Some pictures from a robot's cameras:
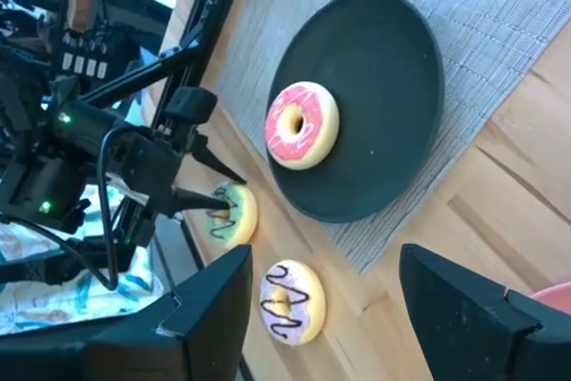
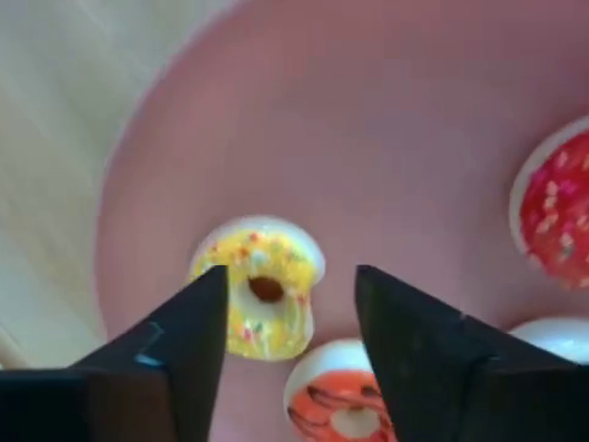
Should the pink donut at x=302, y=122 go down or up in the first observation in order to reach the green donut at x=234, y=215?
Down.

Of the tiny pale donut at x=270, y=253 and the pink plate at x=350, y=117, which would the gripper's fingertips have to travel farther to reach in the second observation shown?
The pink plate.

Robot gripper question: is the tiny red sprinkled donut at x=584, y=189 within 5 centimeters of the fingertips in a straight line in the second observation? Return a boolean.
False

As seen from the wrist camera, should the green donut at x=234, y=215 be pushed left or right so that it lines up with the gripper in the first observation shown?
Right.

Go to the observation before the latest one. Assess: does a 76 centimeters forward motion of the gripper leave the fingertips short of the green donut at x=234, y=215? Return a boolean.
False

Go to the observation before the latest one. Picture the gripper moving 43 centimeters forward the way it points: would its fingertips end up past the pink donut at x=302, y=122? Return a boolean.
True

